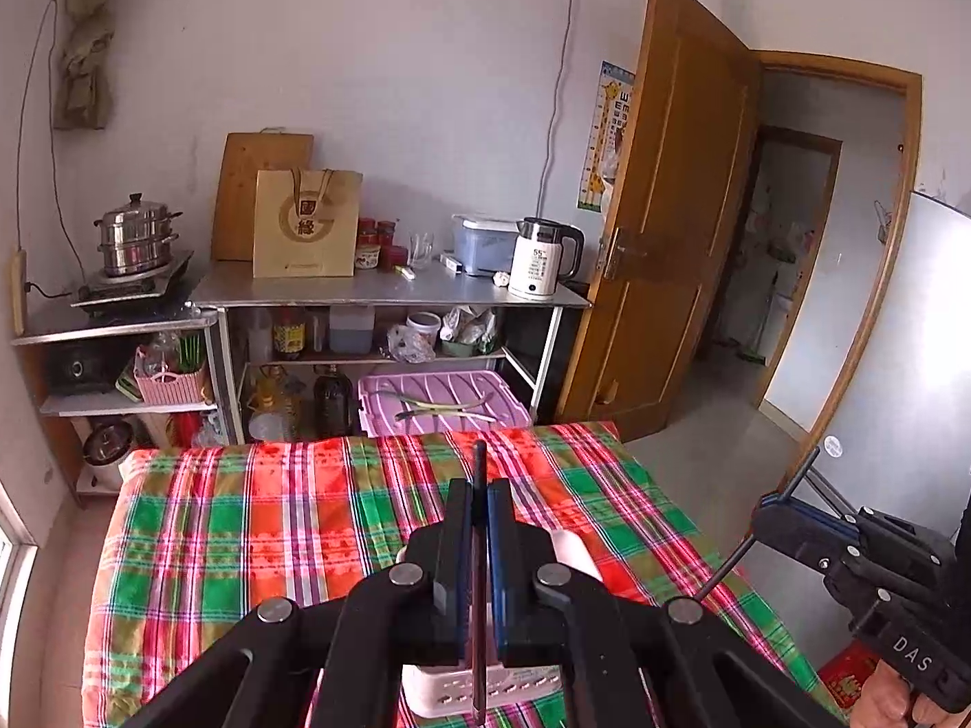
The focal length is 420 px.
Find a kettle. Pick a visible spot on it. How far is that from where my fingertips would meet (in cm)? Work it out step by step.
Where the fingertips would meet: at (481, 491), depth ≈ 13.1 cm
Kettle: at (538, 252), depth ≈ 119.7 cm
Forward = object depth - fingertip depth = 119.7 - 13.1 = 106.6 cm
Right of the fingertips ≈ 16.7 cm
Down from the fingertips ≈ -41.4 cm
Total distance = √(forward² + right² + down²) = √(106.6² + 16.7² + (-41.4)²) = 115.6 cm
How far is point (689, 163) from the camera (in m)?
1.253
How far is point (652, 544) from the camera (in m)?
0.501
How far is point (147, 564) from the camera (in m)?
0.322
